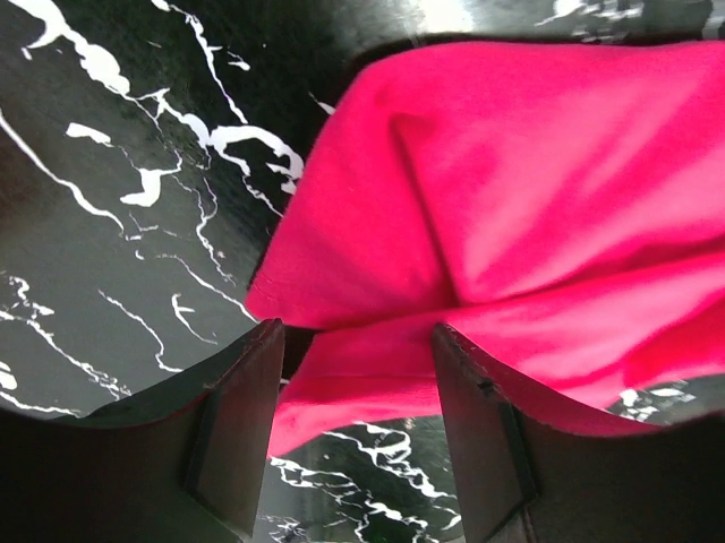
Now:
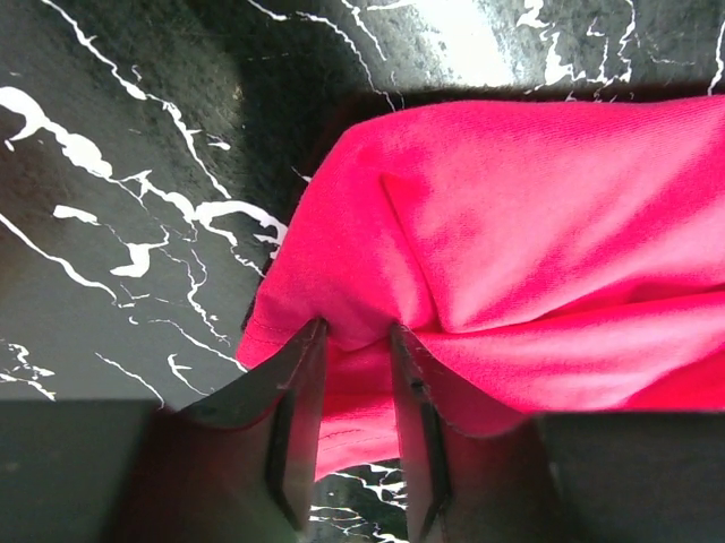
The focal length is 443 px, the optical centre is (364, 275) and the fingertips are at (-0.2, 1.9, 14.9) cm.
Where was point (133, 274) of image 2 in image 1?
[142, 203]
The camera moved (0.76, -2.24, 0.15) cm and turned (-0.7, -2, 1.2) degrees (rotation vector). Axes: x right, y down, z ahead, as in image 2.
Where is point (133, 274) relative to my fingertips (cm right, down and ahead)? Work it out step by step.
In image 1: (142, 203)
Lens distortion: small
Corrected for the turn = (142, 203) rotated by (0.7, 2, -1.2) degrees = (159, 203)
Shift in y = 203 - 274 = -71 px
Pixels from centre = 203 - 275 = -72 px
Depth = (focal length × move down - pixels from centre × move ahead) / shift = (443 × (-2.24) - (-72) × 0.15) / (-71) = (-992.32 - (-10.8)) / (-71) = -981.52 / (-71) = 13.8 cm
Right of the camera = (x - centre x) × depth / focal length = (133 - 364) × 13.8 / 443 = -7.2 cm
Down from the camera = (y - centre y) × depth / focal length = (274 - 275) × 13.8 / 443 = 0.0 cm
Offset = (right, down, depth) - fingertips = (-7.2, 0.0, 13.8) - (-0.2, 1.9, 14.9) = (-7.0, -1.9, -1.1) cm
If I closed now, would that point be between the fingertips? no
